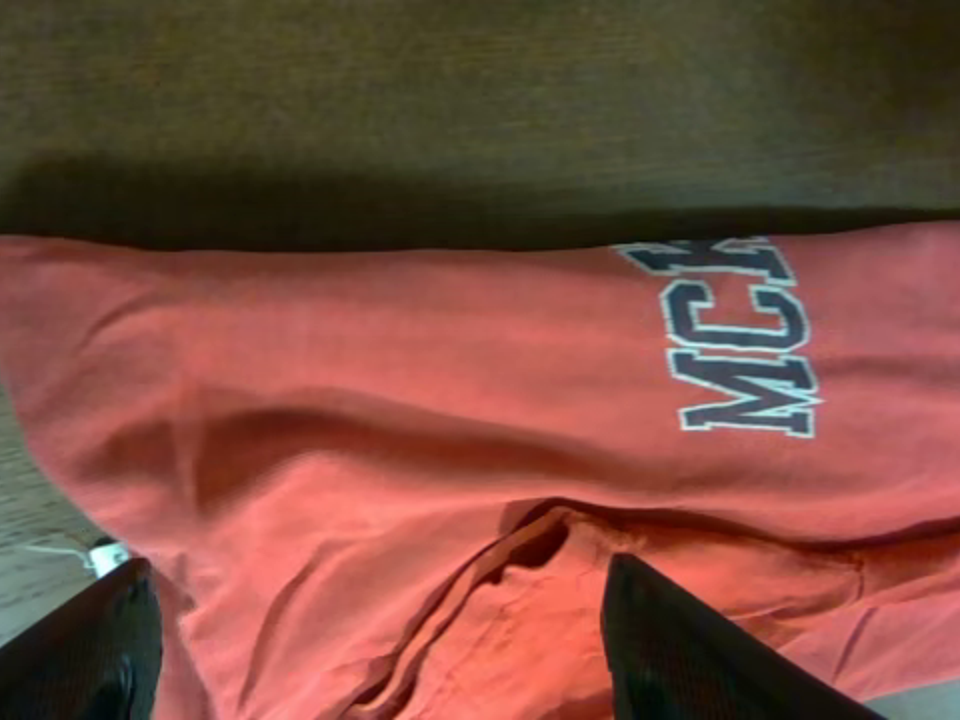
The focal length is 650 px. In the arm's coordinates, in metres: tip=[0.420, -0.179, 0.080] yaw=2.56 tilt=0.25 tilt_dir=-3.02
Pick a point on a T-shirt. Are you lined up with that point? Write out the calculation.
T-shirt: at (377, 433)
Going straight down, the gripper lands at: (334, 429)
Offset right in the picture ≈ 0.010 m
Offset up in the picture ≈ -0.003 m
Picture right, in the arm's axes = (cos(yaw), sin(yaw)) = (cos(2.56), sin(2.56)) = (-0.836, 0.549)
Picture up, in the arm's axes = (-sin(yaw), cos(yaw)) = (-0.549, -0.836)
Move = offset right × picture right + offset up × picture up = 0.010 × (-0.836, 0.549) + (-0.003) × (-0.549, -0.836) = (-0.007, 0.008) m
New position = tip + move = (0.420, -0.179) + (-0.007, 0.008) = (0.413, -0.171) m
Length of the move = √((-0.007)² + 0.008²) = 0.011 m
Lined up (within 0.02 m)? 0.011 < 0.02, so yes
